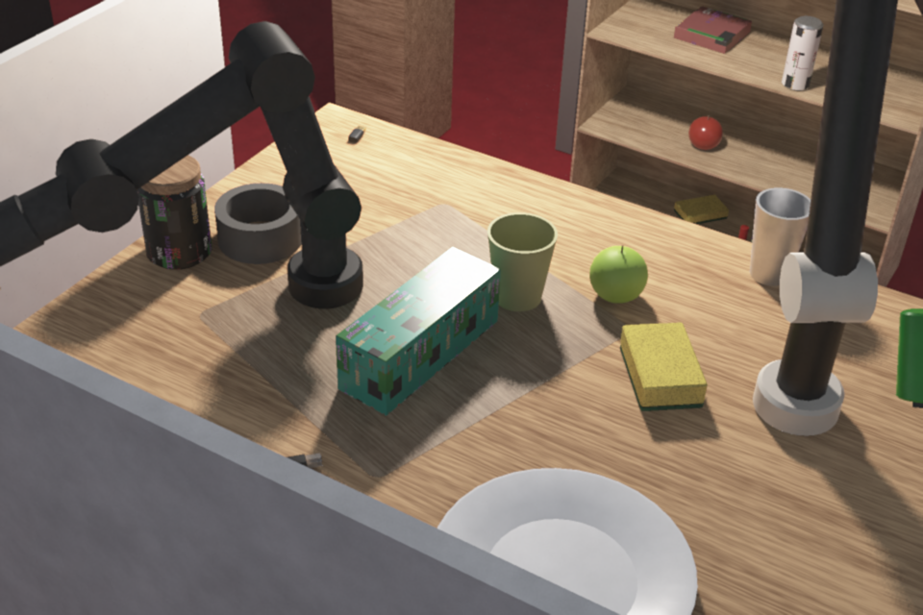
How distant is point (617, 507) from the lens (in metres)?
1.17

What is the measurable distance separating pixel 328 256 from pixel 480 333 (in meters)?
0.19

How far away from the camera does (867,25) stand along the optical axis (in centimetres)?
108.2

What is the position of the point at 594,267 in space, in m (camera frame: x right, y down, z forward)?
(0.151, -0.045, 1.412)

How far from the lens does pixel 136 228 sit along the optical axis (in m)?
1.81

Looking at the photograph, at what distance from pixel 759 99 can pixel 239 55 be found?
67.03 inches

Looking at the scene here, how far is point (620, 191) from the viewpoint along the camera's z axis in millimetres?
2900

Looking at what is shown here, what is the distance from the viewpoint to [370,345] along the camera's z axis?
124.7cm

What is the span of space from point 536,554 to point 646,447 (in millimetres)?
188

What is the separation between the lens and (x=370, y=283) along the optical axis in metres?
1.45

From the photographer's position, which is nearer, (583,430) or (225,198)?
(583,430)

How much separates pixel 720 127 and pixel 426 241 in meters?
1.26

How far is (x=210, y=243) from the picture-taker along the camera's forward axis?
147.1 centimetres

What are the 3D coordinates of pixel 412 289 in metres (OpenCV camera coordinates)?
(-0.052, -0.019, 1.321)

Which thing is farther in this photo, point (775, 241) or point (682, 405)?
point (775, 241)

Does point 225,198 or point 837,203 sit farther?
point 225,198

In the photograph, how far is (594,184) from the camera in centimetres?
289.8
